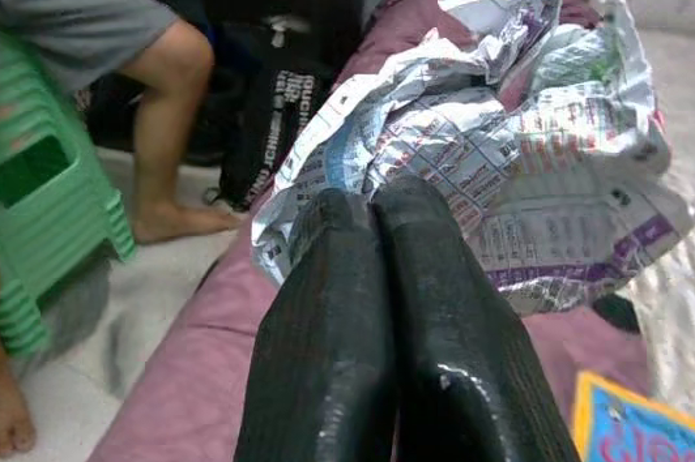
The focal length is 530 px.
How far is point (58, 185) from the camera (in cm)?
92.4
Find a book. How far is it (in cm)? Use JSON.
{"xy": [647, 440], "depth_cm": 41.3}
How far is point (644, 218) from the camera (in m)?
0.132
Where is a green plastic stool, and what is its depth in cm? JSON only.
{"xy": [38, 200], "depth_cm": 90.0}
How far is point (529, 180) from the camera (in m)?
0.132
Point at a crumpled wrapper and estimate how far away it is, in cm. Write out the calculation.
Location: (502, 141)
Edge pixels: (309, 122), (668, 161)
Size in the image = √((668 - 309)² + (161 - 122)²) = 361 px
Physical size ≈ 8.6 cm
Depth = focal length × physical size / size in the image = 530 × 8.6 / 361 = 12.6 cm
